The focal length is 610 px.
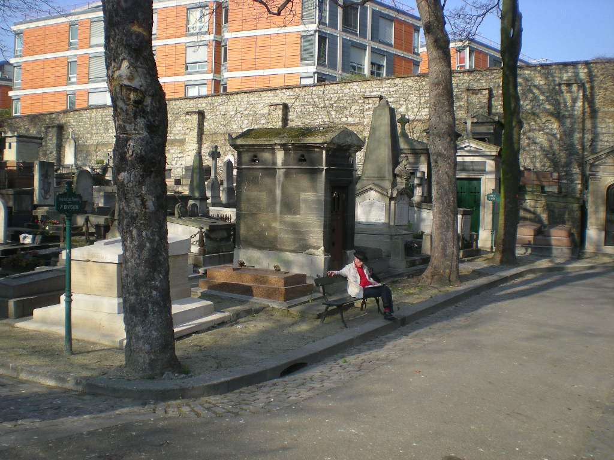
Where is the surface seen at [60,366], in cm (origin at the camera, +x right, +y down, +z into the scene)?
(-255, 141, 631)

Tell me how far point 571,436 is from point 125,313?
414cm

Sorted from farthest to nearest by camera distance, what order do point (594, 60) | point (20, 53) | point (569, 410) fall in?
point (20, 53)
point (594, 60)
point (569, 410)

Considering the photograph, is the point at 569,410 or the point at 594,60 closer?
the point at 569,410

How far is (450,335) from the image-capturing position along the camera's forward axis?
8.55 meters

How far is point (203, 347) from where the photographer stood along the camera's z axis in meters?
7.25

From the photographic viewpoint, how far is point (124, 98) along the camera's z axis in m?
5.77

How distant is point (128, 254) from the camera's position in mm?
5887

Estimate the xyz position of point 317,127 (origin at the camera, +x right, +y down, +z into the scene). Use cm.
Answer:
(19, -182, 1089)

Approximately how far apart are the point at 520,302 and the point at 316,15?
1321 inches

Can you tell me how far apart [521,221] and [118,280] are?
17028mm

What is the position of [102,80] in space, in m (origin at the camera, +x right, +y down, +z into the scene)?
(-16.52, -12.07, 49.38)

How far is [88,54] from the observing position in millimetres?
49469

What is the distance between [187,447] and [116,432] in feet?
2.16

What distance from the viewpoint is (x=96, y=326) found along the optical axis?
7578 mm

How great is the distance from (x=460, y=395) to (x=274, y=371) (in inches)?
75.9

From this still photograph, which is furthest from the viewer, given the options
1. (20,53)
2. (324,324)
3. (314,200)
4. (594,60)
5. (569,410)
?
(20,53)

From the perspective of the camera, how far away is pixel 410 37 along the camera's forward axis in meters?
48.3

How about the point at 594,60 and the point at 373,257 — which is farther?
the point at 594,60

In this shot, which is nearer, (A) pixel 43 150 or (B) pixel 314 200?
(B) pixel 314 200

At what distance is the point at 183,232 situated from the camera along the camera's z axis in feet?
44.1

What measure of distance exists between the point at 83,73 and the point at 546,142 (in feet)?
129

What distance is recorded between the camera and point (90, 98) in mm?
50094
